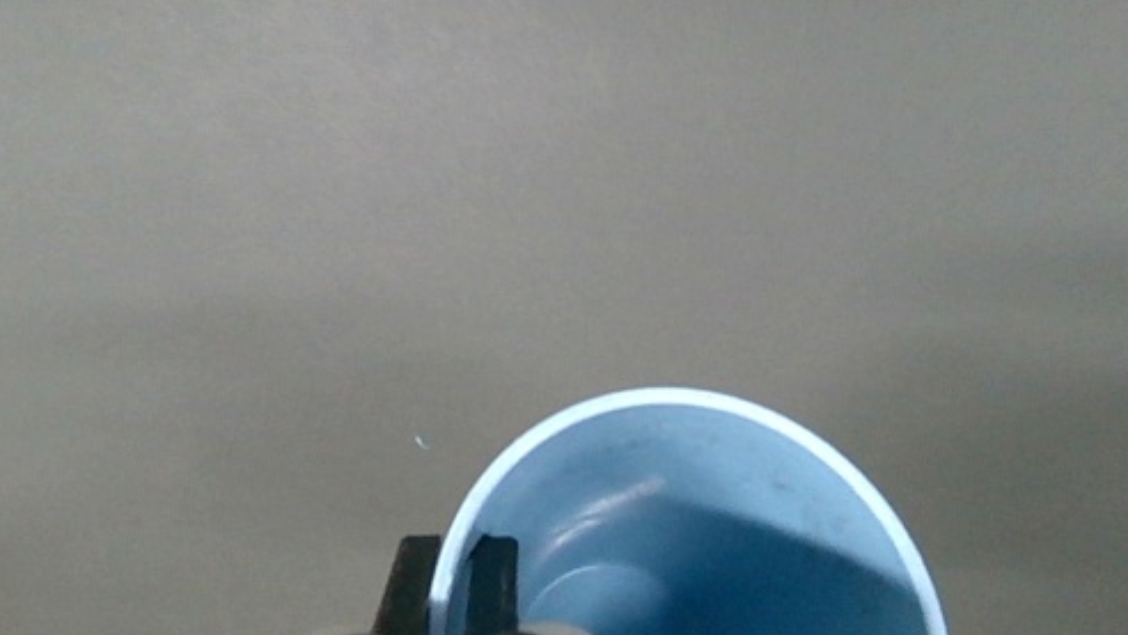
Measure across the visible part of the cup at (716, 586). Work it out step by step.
True span: about 8.4 cm
Opposite edges: (432, 580), (936, 592)
Span in the image = sqrt((936 - 432)^2 + (592 - 580)^2) = 504 px
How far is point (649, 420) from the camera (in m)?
0.17
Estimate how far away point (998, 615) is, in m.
0.40
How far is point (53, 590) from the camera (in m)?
0.55
